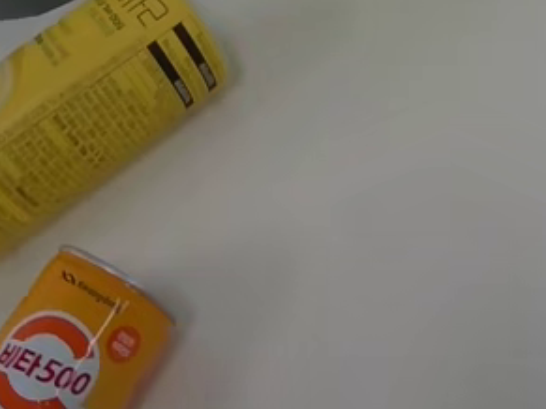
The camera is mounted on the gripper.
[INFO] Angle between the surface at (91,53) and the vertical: 60°
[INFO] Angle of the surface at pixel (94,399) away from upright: 9°
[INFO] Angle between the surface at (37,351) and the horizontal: 14°
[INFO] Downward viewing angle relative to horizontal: 52°
